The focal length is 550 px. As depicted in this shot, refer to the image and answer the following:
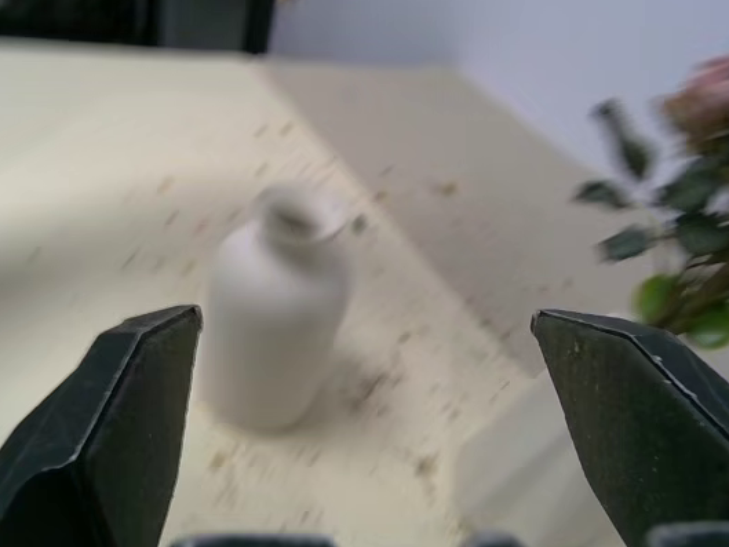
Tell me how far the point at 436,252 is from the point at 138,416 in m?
0.484

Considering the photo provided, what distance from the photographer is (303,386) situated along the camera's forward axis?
310 millimetres

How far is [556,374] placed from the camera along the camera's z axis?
0.101 meters

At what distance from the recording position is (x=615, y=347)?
8.3 centimetres

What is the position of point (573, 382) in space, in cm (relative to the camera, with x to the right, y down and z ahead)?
(3.5, 1.8, 9.4)

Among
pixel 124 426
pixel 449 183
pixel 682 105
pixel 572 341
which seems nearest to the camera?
pixel 124 426

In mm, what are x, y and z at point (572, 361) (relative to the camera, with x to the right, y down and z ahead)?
(35, 15, 95)

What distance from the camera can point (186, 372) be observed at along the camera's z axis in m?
0.094

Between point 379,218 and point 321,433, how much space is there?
0.869ft

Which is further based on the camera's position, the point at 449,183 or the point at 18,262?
the point at 449,183

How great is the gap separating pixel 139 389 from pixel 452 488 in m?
0.313

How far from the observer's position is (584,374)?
91 millimetres

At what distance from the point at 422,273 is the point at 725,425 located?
0.443 meters

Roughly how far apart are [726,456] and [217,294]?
9.82 inches

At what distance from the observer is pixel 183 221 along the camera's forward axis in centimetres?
45.5

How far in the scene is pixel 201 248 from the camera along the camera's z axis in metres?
0.436

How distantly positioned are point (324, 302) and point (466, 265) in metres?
0.293

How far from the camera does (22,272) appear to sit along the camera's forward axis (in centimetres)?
36.2

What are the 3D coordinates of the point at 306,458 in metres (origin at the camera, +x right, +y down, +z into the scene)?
(-0.035, 0.112, 0.328)

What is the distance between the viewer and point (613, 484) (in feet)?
0.268

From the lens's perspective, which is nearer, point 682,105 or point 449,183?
point 682,105

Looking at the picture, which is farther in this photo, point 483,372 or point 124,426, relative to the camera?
point 483,372

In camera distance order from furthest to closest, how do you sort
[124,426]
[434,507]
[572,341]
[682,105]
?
1. [434,507]
2. [682,105]
3. [572,341]
4. [124,426]
